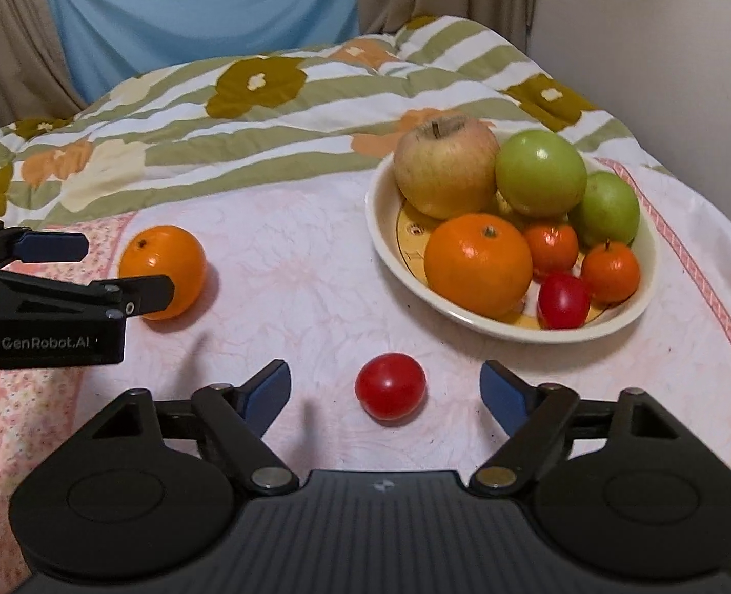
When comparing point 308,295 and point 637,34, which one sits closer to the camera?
point 308,295

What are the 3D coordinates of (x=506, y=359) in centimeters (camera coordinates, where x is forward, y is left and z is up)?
(19.3, -7.5, -3.4)

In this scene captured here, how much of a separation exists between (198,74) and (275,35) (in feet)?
1.549

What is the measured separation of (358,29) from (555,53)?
28.38 inches

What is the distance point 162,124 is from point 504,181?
0.854m

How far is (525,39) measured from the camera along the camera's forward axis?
3.551 feet

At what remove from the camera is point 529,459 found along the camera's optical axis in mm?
62

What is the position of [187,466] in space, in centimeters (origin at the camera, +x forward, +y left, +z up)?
(5.8, 3.2, -3.0)

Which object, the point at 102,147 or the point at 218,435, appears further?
the point at 102,147

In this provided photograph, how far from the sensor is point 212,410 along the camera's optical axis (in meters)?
0.083

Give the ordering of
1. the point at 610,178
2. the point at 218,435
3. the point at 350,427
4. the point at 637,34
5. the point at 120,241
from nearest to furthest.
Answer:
the point at 218,435 < the point at 350,427 < the point at 610,178 < the point at 120,241 < the point at 637,34

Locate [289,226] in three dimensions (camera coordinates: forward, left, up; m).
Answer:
(0.265, 0.054, 0.050)

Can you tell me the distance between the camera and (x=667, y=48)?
1.778ft

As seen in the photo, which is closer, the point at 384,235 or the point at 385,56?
the point at 384,235

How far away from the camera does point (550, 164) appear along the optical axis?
0.183 m

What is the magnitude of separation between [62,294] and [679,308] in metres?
0.346

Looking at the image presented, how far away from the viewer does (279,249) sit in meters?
0.252

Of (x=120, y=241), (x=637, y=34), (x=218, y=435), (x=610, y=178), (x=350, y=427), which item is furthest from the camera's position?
(x=637, y=34)

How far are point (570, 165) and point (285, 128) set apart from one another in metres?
0.617

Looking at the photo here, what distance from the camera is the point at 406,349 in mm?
203

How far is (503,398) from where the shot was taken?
0.112 meters

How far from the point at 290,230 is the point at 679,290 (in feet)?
0.946

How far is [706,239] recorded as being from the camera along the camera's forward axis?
0.225 m
